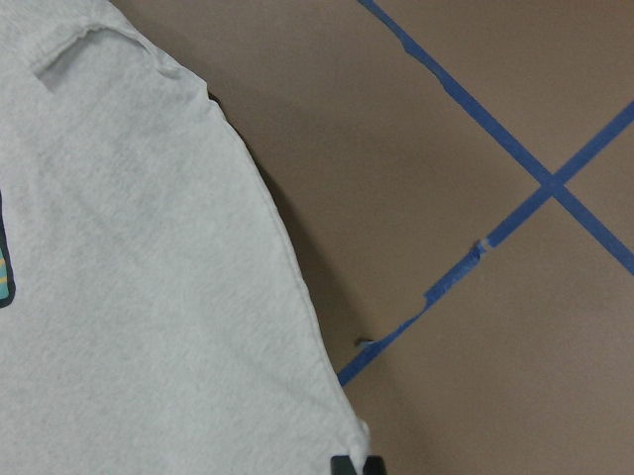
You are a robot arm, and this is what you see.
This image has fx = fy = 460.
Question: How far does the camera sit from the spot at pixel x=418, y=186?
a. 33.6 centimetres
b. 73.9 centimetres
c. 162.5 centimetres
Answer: a.

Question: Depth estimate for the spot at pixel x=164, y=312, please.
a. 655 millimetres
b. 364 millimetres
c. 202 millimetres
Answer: b.

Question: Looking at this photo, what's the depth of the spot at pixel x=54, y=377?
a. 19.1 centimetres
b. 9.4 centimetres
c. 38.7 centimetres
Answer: c.

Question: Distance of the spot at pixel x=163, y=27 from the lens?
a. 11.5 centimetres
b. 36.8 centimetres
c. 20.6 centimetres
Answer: b.

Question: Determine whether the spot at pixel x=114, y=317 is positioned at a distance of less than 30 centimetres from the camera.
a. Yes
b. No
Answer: b.

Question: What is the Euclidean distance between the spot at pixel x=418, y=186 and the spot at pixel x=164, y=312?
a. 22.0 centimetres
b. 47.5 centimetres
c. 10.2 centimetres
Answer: a.

